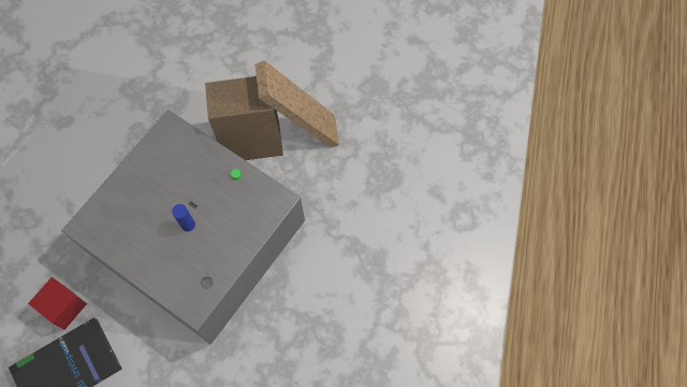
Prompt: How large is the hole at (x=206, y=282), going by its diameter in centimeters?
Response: 1.3

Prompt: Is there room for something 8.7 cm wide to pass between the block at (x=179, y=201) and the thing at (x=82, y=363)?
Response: no

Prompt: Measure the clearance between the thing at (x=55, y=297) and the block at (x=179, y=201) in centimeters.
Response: 4.4

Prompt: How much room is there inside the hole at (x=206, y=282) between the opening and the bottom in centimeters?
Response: 0.5

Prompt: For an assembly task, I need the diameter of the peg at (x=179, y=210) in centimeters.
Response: 1.5

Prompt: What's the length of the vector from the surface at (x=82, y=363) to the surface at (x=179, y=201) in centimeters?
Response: 20.6

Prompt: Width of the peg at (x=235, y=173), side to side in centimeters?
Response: 1.1

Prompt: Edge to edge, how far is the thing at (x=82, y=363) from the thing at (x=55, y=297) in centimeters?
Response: 0.9

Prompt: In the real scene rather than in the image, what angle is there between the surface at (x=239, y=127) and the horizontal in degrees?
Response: 90

